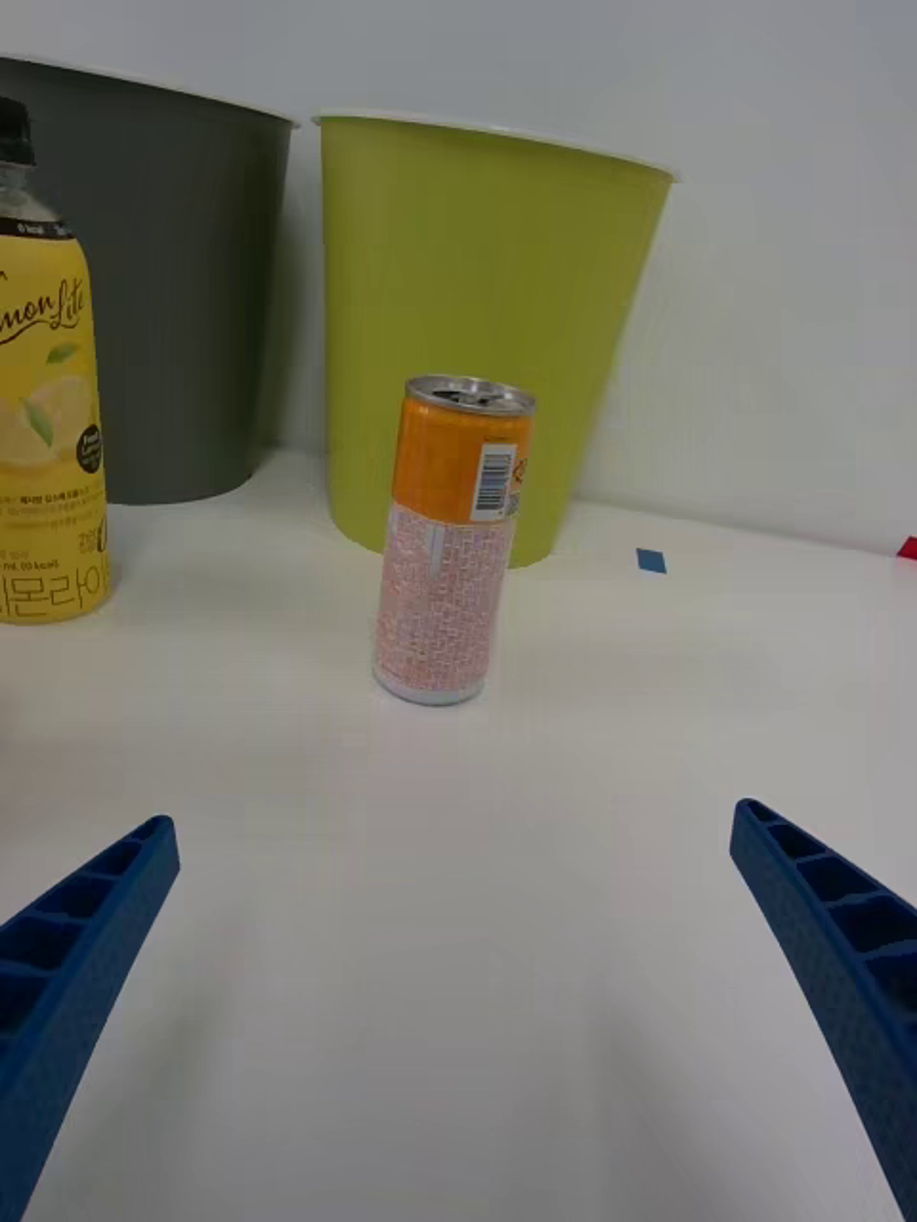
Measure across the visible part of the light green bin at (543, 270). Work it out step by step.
Physical size ≈ 16.7 cm
Opposite edges: (326, 324), (610, 365)
Apparent size = √((610 - 326)² + (365 - 324)²) = 287 px
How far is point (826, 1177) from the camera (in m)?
0.183
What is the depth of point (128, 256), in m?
0.397
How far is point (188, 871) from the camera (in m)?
0.235
